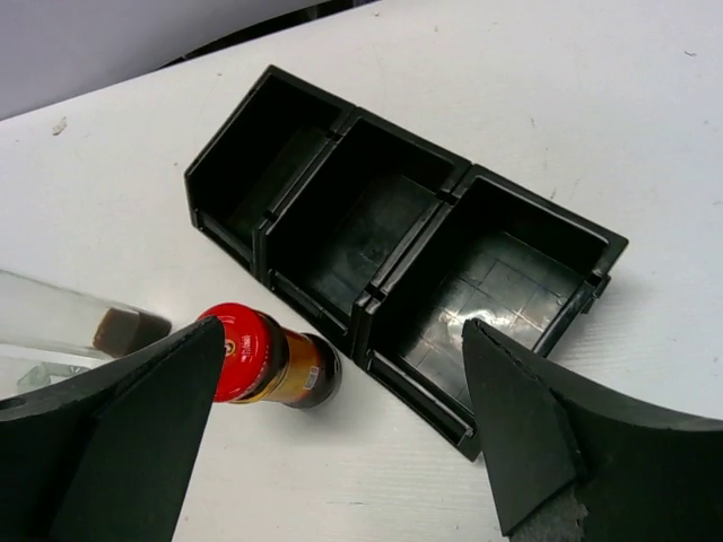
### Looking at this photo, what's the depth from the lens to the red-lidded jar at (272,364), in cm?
Roughly 29.1 cm.

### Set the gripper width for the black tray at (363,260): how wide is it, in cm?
Roughly 18.0 cm.

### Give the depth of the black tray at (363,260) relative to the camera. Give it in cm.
Roughly 42.5 cm.

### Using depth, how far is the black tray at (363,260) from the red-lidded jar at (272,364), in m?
Roughly 0.164 m.

